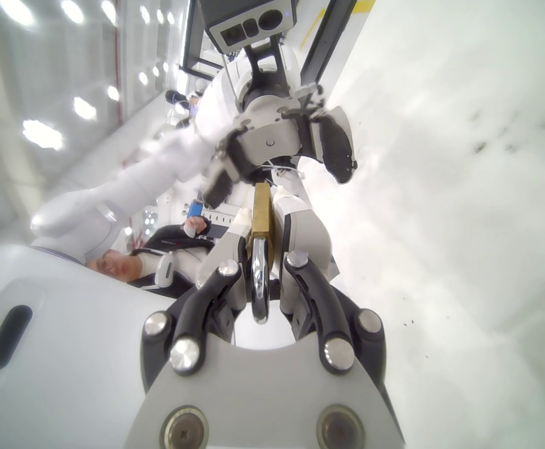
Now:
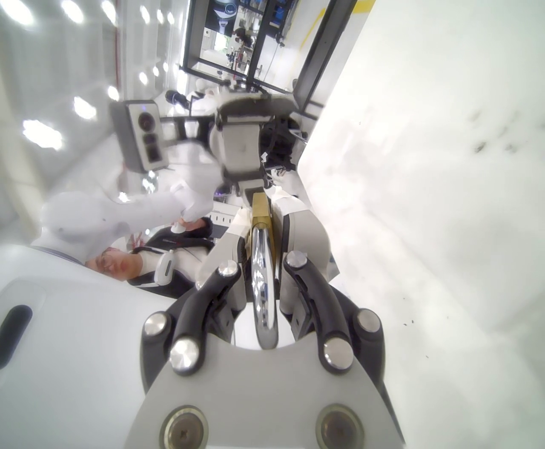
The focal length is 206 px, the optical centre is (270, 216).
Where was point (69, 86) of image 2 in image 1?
[69, 86]
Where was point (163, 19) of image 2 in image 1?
[163, 19]
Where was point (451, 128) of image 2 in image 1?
[451, 129]
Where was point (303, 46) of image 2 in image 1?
[303, 46]
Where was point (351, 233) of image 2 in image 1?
[352, 233]
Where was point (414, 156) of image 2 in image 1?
[415, 157]
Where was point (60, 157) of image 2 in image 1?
[60, 157]
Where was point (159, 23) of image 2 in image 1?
[159, 23]
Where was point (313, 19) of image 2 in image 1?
[313, 19]
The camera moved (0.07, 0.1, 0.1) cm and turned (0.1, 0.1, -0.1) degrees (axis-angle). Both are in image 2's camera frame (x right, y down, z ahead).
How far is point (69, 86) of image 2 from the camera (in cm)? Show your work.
In image 1: (69, 86)
Lens distortion: too large to triangulate
Estimated depth ~ 288.2 cm
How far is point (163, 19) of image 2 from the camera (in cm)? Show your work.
In image 1: (163, 19)
Lens distortion: too large to triangulate
Estimated depth ~ 395.7 cm
